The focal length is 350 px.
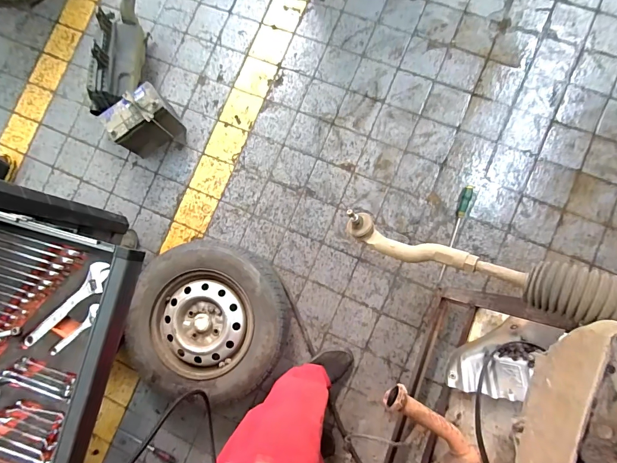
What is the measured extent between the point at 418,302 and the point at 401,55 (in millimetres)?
987

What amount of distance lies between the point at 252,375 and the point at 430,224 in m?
0.860

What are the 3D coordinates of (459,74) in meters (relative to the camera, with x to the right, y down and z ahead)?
(0.595, -0.618, 1.417)

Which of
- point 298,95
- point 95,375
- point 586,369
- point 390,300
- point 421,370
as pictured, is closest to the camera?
point 586,369

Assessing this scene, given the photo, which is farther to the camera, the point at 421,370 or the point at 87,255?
the point at 421,370

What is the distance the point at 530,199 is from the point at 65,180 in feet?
6.346

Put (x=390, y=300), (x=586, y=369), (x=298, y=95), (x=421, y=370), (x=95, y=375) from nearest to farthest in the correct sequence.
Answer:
1. (x=586, y=369)
2. (x=95, y=375)
3. (x=421, y=370)
4. (x=390, y=300)
5. (x=298, y=95)

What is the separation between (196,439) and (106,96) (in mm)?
1395

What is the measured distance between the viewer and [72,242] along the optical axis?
0.718 meters

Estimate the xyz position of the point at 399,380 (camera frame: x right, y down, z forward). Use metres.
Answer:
(0.341, 0.558, 1.295)

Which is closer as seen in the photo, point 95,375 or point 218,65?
point 95,375

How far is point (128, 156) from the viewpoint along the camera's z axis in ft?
5.053

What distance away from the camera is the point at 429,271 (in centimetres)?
132.3

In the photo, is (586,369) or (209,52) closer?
(586,369)

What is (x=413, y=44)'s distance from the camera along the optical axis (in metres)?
1.455

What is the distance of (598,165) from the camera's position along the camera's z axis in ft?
4.342

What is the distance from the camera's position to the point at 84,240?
27.76 inches

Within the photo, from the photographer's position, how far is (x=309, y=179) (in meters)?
1.430

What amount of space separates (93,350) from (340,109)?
1.204 metres

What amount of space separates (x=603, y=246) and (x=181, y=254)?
1.528m

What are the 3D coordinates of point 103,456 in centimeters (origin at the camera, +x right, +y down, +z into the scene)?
(-84.3, 92.3, 139.4)

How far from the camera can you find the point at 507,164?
135.6 centimetres

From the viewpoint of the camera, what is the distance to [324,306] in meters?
1.359
